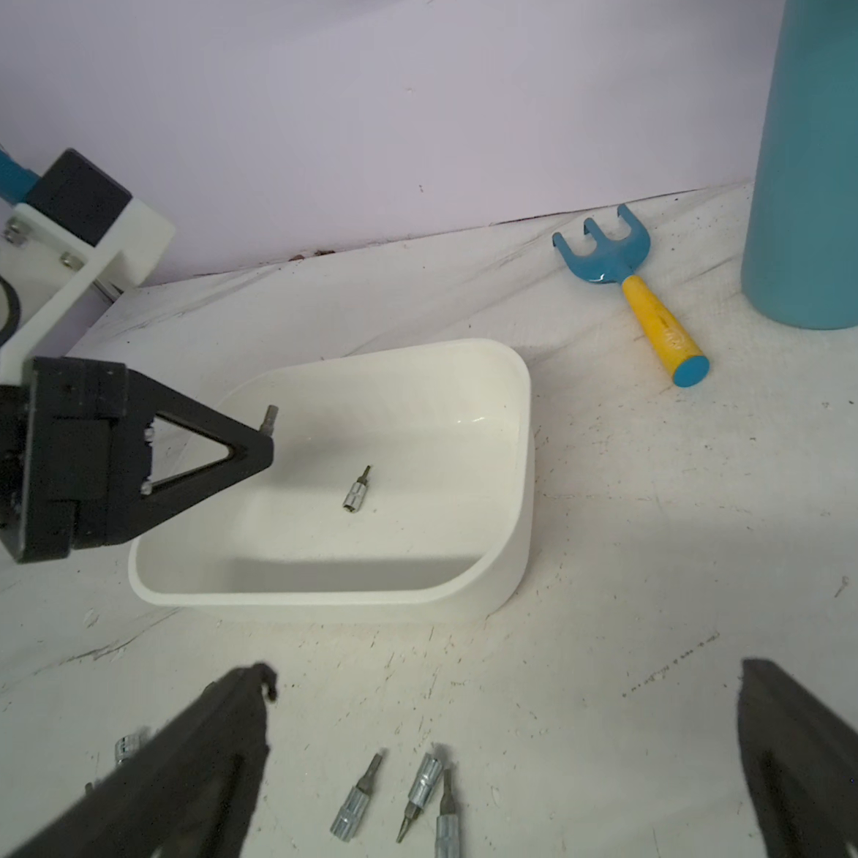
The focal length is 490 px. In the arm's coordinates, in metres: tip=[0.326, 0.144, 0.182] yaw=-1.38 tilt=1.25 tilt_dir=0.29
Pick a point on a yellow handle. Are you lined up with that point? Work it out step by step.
Yellow handle: at (637, 300)
Spot straight below the gripper: (609, 819)
Offset right in the image: about 0.068 m
Offset up in the image: about 0.283 m
Image right, in the arm's axes = (cos(yaw), sin(yaw)) = (cos(-1.38), sin(-1.38)) = (0.190, -0.982)
Image up, in the arm's axes = (-sin(yaw), cos(yaw)) = (0.982, 0.190)
Move = offset right * image right + offset up * image up = 0.068 * (0.190, -0.982) + 0.283 * (0.982, 0.190) = (0.291, -0.013) m
New position = tip + move = (0.326, 0.144) + (0.291, -0.013) = (0.617, 0.131) m
Distance to move = sqrt(0.291^2 + (-0.013)^2) = 0.291 m
Lined up (within 0.02 m)? 0.291 >= 0.02, so no
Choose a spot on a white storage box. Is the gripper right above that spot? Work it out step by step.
White storage box: at (487, 589)
Spot straight below the gripper: (609, 819)
Offset right in the image: about -0.041 m
Offset up in the image: about 0.078 m
Image right, in the arm's axes = (cos(yaw), sin(yaw)) = (cos(-1.38), sin(-1.38)) = (0.190, -0.982)
Image up, in the arm's axes = (-sin(yaw), cos(yaw)) = (0.982, 0.190)
Move = offset right * image right + offset up * image up = -0.041 * (0.190, -0.982) + 0.078 * (0.982, 0.190) = (0.069, 0.055) m
New position = tip + move = (0.326, 0.144) + (0.069, 0.055) = (0.395, 0.199) m
Distance to move = sqrt(0.069^2 + 0.055^2) = 0.088 m
Lined up (within 0.02 m)? 0.088 >= 0.02, so no
